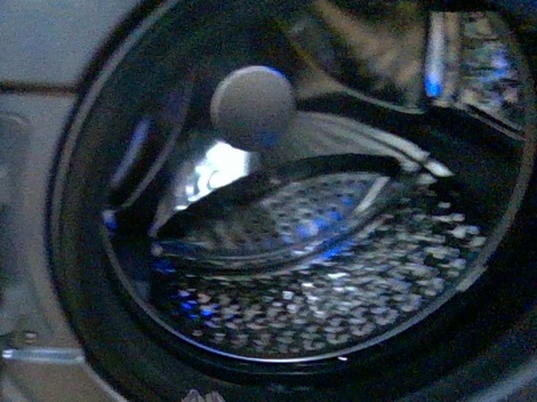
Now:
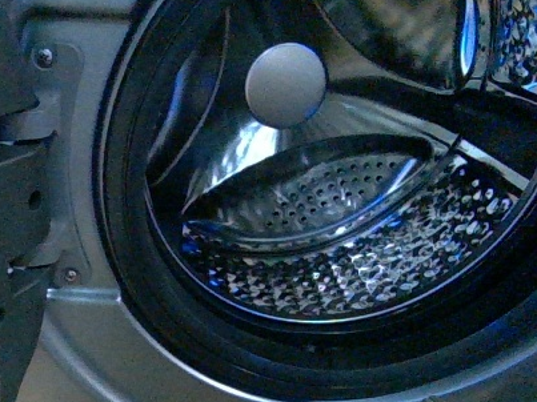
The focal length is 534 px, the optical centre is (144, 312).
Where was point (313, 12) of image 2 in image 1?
[278, 35]
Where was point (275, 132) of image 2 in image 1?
[245, 154]
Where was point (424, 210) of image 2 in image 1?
[395, 230]
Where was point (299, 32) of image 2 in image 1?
[264, 55]
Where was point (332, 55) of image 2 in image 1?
[300, 75]
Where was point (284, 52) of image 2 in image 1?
[249, 76]
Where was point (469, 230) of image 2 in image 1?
[440, 255]
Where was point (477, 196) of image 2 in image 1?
[447, 218]
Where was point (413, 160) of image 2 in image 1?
[384, 178]
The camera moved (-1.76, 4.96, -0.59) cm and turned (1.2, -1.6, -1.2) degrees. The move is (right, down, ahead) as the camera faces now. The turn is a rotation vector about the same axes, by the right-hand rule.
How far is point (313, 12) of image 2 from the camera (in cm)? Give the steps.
Same point in image 1: (278, 35)
Lens distortion: small
Without the rotation = (278, 35) rotated by (-1.2, 1.6, 1.2) degrees = (298, 50)
Disparity in y = 50 - 12 = 38 px
Pixels from centre = 50 - 312 = -262 px
Depth = (focal length * move down - pixels from centre * move ahead) / disparity = (534 * 4.96 - (-262) * (-0.59)) / 38 = (2648.64 - 154.58) / 38 = 2494.06 / 38 = 65.6 cm
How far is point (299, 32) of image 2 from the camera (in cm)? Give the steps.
Same point in image 1: (264, 55)
Lens distortion: small
Without the rotation = (264, 55) rotated by (-1.2, 1.6, 1.2) degrees = (284, 70)
Disparity in y = 70 - 32 = 38 px
Pixels from centre = 70 - 312 = -242 px
Depth = (focal length * move down - pixels from centre * move ahead) / disparity = (534 * 4.96 - (-242) * (-0.59)) / 38 = (2648.64 - 142.78) / 38 = 2505.86 / 38 = 65.9 cm
